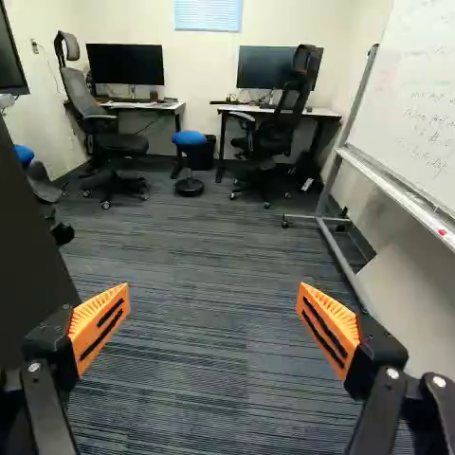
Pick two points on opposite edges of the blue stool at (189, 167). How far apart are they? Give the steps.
Actual size ≈ 63.1 cm
Edges: (189, 130), (189, 196)
Apparent size = 196 - 130 = 66 px
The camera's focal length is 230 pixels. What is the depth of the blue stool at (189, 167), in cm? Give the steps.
Distance = focal length · actual size / apparent size = 230 · 63.1 / 66 = 219.9 cm
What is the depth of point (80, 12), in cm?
238.7
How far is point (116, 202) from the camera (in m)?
2.23
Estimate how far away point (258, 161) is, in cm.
225.9
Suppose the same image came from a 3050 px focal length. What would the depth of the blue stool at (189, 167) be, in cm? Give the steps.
Distance = focal length · actual size / apparent size = 3050 · 63.1 / 66 = 2916.0 cm
